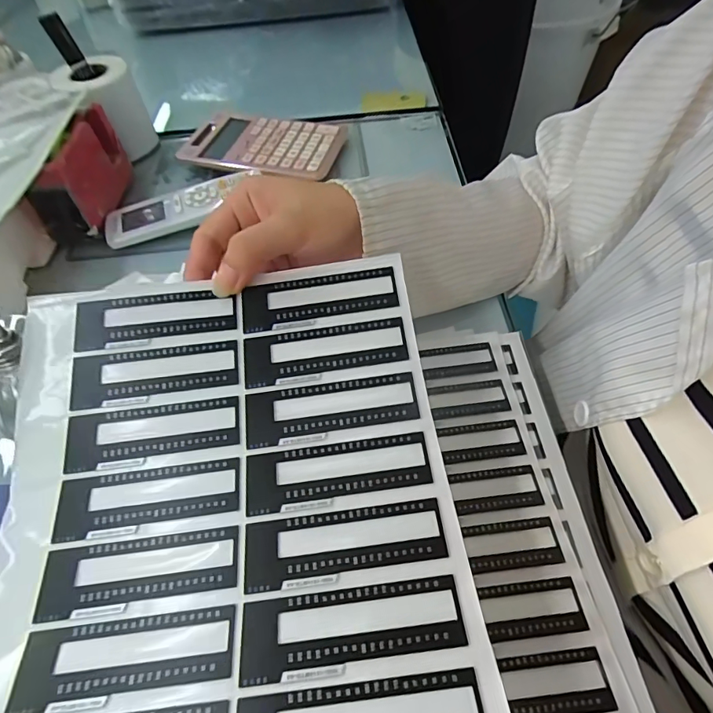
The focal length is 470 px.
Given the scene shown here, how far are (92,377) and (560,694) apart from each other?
0.28m

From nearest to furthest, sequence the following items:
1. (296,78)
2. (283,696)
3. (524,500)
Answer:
1. (283,696)
2. (524,500)
3. (296,78)

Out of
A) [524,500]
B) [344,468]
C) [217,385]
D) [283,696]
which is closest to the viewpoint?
[283,696]

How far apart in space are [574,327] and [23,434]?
343mm

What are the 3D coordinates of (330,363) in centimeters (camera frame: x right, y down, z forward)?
(-1.3, 0.4, 24.9)

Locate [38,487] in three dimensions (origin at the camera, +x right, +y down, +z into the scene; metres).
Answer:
(-0.155, 0.064, 0.229)

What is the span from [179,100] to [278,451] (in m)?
0.97

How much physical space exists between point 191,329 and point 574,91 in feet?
5.05

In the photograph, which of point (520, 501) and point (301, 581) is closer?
point (301, 581)

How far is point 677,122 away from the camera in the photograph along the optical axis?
248 mm

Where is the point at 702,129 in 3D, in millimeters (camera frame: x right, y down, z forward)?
(169, -111, 230)

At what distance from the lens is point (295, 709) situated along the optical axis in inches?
6.65

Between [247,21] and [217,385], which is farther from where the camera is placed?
[247,21]

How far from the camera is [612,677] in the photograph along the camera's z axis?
8.86 inches

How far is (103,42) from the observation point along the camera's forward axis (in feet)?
3.11

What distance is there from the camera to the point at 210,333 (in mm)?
259

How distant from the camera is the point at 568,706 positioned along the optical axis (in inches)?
8.65

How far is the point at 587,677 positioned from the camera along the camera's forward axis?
8.89 inches

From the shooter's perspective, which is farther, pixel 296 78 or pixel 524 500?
pixel 296 78

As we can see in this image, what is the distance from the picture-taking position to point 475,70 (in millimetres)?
1052

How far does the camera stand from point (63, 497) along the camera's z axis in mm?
227

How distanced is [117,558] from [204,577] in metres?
0.04

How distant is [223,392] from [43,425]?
92mm
